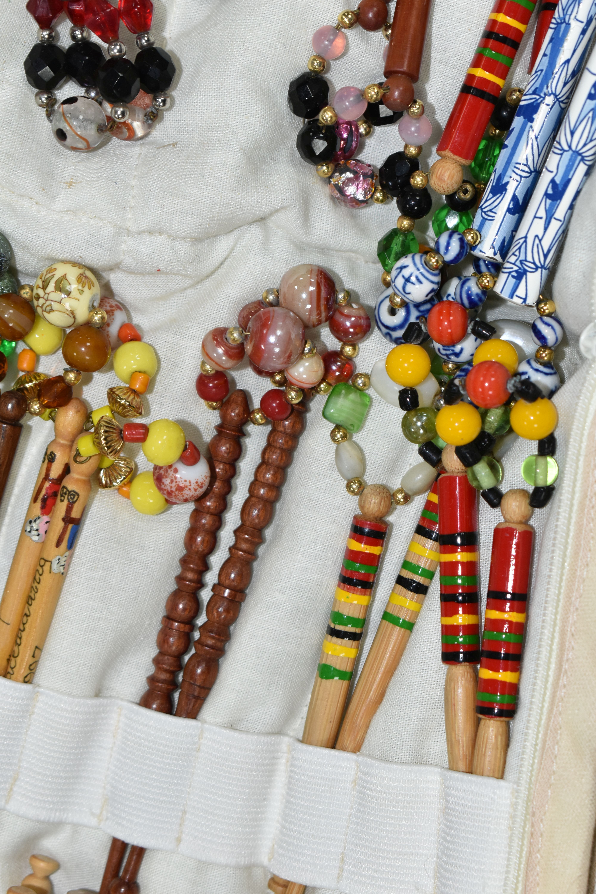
How broad is the wooden lace bobbin located at (x=457, y=606)? -> 0.008 metres
Before the grasp: does the bamboo bobbin located at (x=52, y=567) fit within a 0.02 metres grip aperture? -> Yep
Check whether the width of the pink frosted bead located at (x=274, y=339) is under 0.034 metres. -> Yep
Where along the depth axis is the bamboo bobbin located at (x=52, y=567), counting from the camera? -> 0.292 metres
Looking at the picture, what's the actual width of the blue and white patterned bead located at (x=398, y=315)? -> 0.014 metres
Please tell me the depth of the wooden lace bobbin located at (x=457, y=606) as seen from the camera. -> 0.278 metres
